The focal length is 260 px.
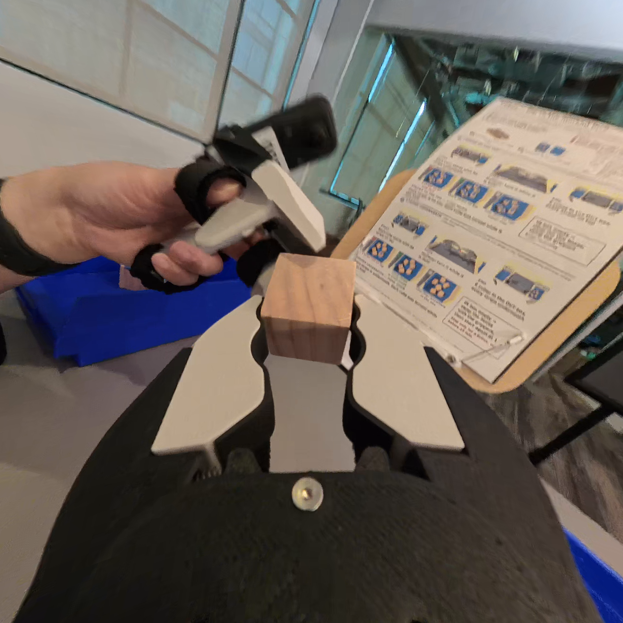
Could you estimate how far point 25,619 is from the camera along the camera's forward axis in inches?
1.55

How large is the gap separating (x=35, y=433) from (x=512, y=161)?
0.659 meters

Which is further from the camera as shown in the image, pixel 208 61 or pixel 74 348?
pixel 208 61

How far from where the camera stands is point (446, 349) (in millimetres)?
368

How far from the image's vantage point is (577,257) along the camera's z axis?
0.327 metres

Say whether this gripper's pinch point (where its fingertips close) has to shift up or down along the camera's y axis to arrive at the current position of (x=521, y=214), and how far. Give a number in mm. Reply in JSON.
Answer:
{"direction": "up", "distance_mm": 128}

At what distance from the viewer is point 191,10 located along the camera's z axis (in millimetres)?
2029

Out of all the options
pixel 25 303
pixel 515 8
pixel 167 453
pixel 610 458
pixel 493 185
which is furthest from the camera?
pixel 610 458

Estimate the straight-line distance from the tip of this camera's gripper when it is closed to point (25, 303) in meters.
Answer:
0.342

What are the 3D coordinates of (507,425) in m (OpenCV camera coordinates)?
(1.525, 0.887, 2.032)

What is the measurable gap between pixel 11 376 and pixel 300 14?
148.49 inches

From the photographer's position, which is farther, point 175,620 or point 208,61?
point 208,61

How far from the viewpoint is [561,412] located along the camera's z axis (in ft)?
8.956

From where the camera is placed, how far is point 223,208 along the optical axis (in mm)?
145

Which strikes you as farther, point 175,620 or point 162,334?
point 162,334

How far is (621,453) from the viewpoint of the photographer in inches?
98.00

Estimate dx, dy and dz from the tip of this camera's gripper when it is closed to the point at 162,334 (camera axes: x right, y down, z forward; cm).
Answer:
(-18.9, 3.5, 18.7)

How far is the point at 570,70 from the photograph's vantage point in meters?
2.429

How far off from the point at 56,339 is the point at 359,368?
29.6cm

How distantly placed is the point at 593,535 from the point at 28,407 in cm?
74.0

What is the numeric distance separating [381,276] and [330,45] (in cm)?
361.0

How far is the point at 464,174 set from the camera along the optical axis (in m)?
0.413

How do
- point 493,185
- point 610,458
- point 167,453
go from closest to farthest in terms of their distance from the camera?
point 167,453 → point 493,185 → point 610,458

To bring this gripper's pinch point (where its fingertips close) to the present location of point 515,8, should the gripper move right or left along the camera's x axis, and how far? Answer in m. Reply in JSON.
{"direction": "right", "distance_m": 1.543}

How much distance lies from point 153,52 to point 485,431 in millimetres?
3095

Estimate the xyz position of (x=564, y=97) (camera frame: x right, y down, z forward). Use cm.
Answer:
(290.4, -245.4, 299.7)

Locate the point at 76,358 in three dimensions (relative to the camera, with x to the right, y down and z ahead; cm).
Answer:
(-24.7, 5.0, 27.4)
